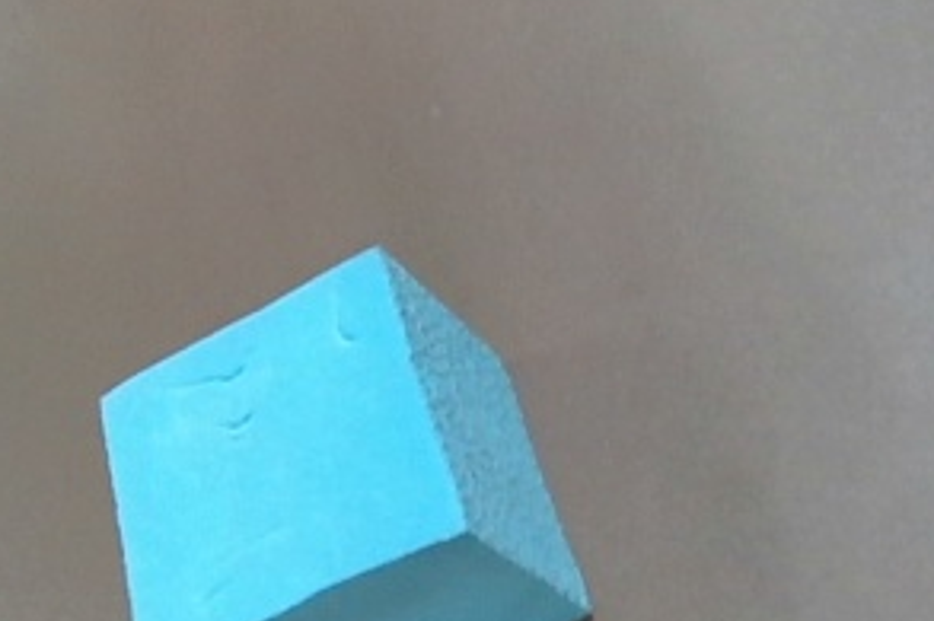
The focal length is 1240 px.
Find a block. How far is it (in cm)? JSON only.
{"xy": [342, 539], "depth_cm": 19.6}
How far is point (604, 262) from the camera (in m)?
0.265
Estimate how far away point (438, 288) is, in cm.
28.1
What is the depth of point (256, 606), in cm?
19.8
